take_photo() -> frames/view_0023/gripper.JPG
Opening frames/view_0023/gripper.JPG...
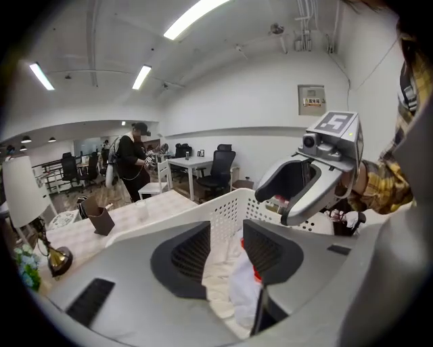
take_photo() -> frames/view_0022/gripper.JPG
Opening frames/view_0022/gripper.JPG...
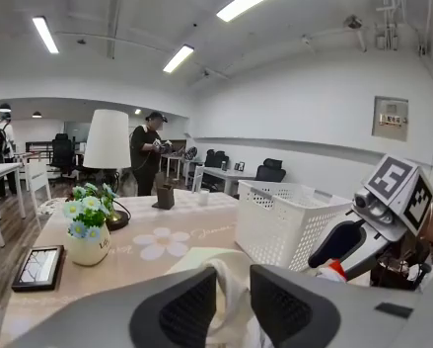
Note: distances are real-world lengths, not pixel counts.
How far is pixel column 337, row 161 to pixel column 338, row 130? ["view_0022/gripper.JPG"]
Close to 44 cm.
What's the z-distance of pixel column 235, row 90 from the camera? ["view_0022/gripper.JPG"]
About 325 cm.
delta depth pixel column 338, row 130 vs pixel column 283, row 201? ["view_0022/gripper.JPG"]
Depth difference is 137 cm.
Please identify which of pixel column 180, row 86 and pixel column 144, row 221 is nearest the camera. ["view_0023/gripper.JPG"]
I'd say pixel column 144, row 221.
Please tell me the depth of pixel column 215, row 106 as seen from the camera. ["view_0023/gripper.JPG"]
Estimated at 215 cm.
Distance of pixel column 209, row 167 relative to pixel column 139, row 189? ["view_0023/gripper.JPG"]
About 157 cm apart.
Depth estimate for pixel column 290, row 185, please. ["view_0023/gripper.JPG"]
16 cm, roughly.
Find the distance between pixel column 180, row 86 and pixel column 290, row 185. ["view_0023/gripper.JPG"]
I'd say 375 cm.
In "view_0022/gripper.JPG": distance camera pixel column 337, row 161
It's 175 cm away.
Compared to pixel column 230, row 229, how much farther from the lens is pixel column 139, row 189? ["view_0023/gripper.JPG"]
By about 103 cm.
